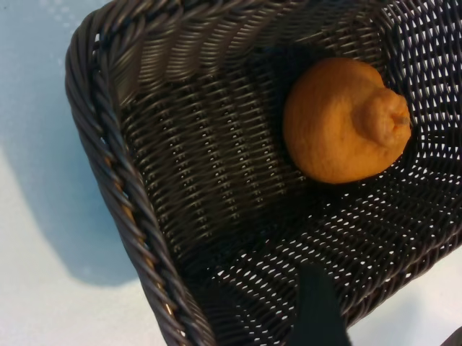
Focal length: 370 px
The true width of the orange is 2.5 inches.
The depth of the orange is 6.9 inches.
